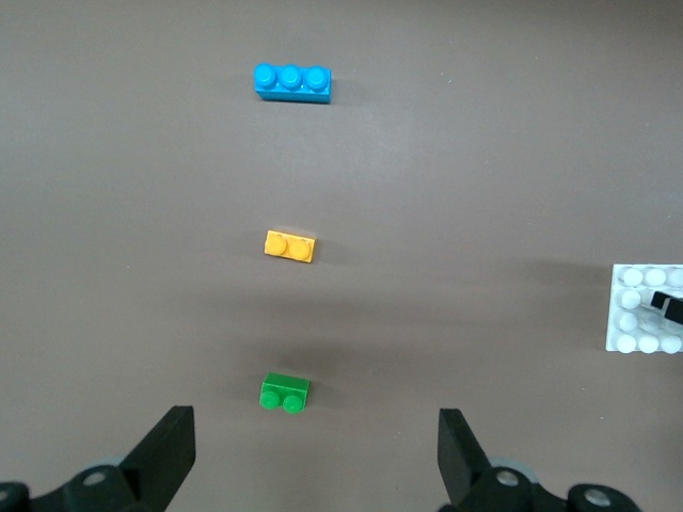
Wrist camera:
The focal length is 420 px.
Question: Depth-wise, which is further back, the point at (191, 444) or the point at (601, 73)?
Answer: the point at (601, 73)

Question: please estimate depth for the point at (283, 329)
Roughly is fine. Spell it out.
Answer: sixty centimetres

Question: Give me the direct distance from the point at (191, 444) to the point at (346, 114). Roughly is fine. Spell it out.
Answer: forty-eight centimetres

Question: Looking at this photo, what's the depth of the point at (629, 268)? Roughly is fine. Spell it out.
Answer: fifty-seven centimetres

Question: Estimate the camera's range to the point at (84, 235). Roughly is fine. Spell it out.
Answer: fifty-eight centimetres

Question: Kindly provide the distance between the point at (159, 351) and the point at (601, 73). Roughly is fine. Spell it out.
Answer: seventy-two centimetres

